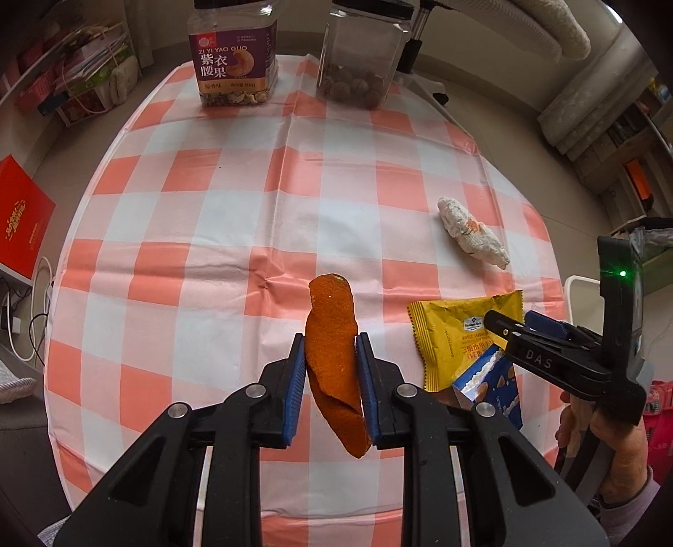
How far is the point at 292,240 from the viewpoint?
0.213 meters

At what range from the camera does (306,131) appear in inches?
9.92

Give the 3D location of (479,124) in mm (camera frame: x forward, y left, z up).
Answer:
(773, -588, 611)

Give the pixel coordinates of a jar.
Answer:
(234, 55)

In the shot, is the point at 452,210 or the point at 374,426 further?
the point at 452,210

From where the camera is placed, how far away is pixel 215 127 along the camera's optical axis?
243mm

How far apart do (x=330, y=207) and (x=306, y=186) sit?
32 millimetres

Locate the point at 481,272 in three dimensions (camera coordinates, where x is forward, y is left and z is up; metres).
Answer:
(0.233, -0.154, 0.006)

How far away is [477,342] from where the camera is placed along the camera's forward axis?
0.199 meters

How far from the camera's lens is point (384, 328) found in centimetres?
20.2

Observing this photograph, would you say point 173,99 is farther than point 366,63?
Yes

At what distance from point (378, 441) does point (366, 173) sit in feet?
0.792

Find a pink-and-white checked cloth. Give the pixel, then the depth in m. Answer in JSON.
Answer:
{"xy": [236, 235], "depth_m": 0.207}

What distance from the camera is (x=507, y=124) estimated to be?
84.2cm

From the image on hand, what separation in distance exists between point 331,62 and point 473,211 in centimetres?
24.3

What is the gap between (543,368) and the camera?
0.393 feet

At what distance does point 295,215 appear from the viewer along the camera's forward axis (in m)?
0.220

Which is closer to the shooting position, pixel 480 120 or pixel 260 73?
pixel 260 73

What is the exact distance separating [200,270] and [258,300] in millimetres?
56
